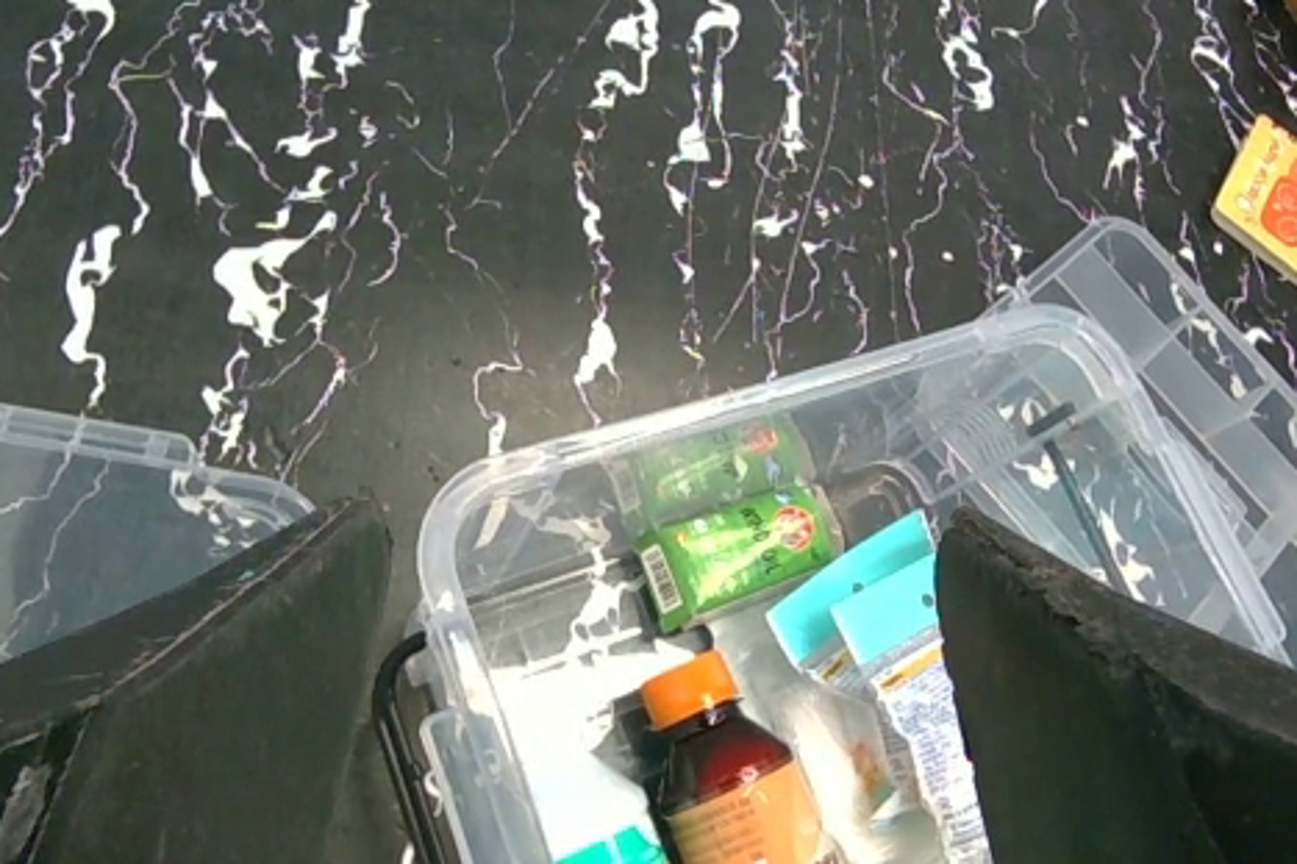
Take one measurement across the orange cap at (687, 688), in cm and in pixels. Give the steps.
True size: about 2.8 cm
Edges: (645, 707), (729, 671)
Size in pixels = sqrt((729 - 645)^2 + (707 - 671)^2) = 91 px
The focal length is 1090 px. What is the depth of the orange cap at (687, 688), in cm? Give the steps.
Depth = focal length * true size / size in pixels = 1090 * 2.8 / 91 = 33.5 cm
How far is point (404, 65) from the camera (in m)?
0.437
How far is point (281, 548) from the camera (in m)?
0.122
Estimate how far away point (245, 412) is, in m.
0.365
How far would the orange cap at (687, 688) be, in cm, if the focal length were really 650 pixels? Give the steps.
Depth = focal length * true size / size in pixels = 650 * 2.8 / 91 = 20.0 cm
